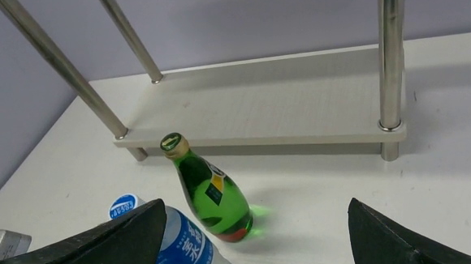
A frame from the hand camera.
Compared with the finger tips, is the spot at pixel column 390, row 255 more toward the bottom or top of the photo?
Bottom
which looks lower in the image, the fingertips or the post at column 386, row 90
The fingertips
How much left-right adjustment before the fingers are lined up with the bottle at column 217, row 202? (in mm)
Left: 55 millimetres
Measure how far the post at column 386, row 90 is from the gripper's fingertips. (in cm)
28.6 centimetres
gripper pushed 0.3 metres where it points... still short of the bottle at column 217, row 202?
No
